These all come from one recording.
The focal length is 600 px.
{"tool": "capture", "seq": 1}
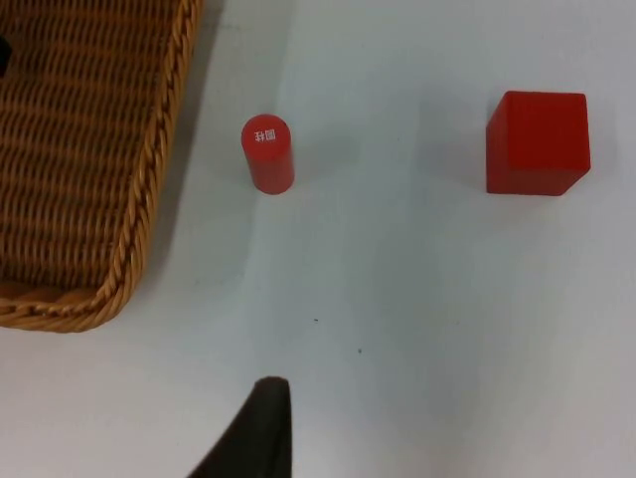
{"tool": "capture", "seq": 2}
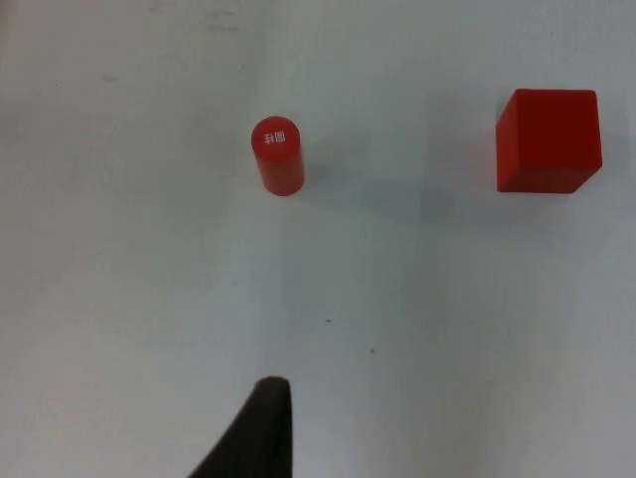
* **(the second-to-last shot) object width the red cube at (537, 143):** 6.5 centimetres.
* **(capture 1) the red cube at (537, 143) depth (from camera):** 36.4 centimetres.
